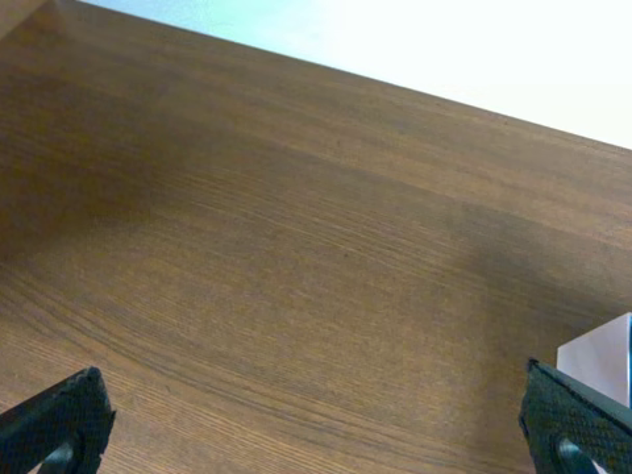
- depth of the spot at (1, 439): 0.065 metres.
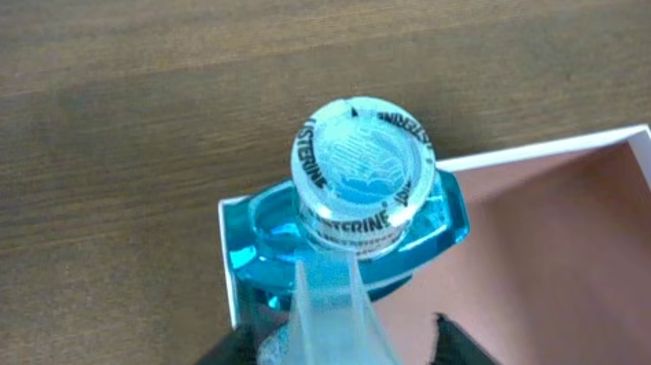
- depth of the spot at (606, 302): 0.238 metres.
